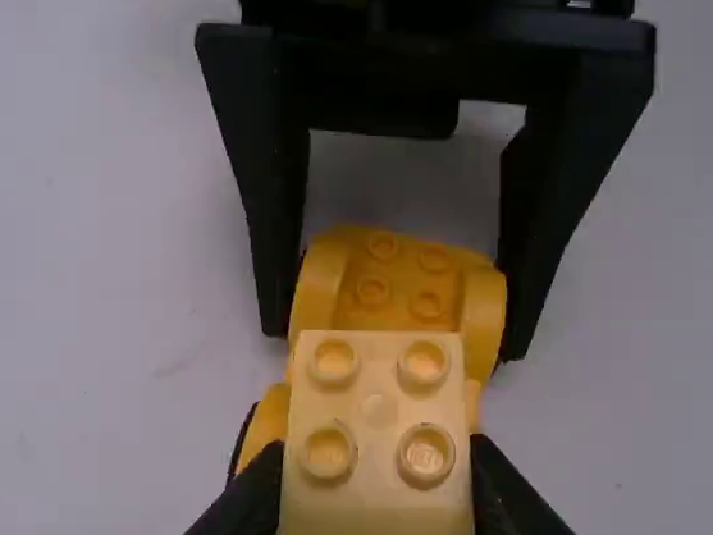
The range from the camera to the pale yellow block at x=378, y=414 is 0.09 m.
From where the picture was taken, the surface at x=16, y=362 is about 0.15 m away.
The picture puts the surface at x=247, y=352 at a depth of 0.15 m.
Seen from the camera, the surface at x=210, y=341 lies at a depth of 0.15 m.
